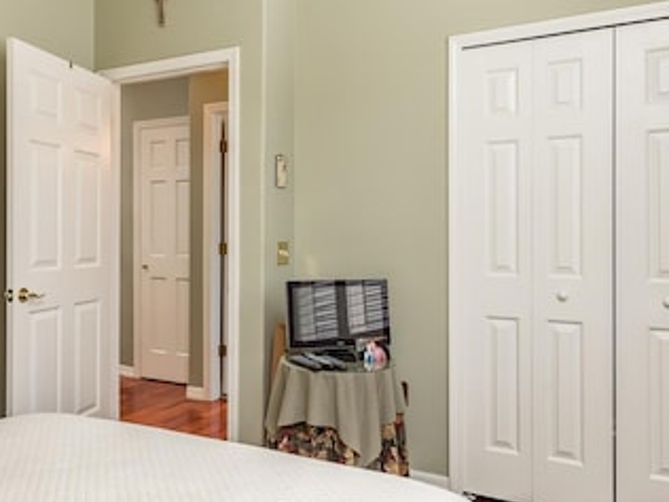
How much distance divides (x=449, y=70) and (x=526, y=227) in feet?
2.55

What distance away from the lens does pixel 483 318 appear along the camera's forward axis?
309 centimetres

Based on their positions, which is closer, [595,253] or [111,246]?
[595,253]

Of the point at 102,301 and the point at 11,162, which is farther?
the point at 102,301

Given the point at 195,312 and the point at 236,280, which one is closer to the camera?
the point at 236,280

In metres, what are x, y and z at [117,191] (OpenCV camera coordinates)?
(-1.22, -0.33, 3.54)

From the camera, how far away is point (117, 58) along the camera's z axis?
350cm

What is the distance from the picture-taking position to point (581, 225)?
2907 mm

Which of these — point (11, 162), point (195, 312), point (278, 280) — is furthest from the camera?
point (195, 312)

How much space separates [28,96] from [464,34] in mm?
1995

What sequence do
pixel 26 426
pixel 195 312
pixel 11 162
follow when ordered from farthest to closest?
pixel 195 312, pixel 11 162, pixel 26 426

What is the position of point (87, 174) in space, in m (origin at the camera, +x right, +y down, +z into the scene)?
(-1.28, -0.39, 3.25)

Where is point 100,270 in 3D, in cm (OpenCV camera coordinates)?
(-125, 10, 338)

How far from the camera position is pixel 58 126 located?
9.95 ft

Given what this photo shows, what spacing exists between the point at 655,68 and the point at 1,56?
2.89 metres

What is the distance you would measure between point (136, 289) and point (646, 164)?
12.4 ft

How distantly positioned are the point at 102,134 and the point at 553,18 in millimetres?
2230

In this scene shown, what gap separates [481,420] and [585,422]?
0.42 meters

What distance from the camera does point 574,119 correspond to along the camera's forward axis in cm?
290

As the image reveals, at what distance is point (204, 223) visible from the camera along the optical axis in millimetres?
4762

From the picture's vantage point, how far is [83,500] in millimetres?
1230

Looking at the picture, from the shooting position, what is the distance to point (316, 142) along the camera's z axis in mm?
3389

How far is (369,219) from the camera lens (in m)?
3.28
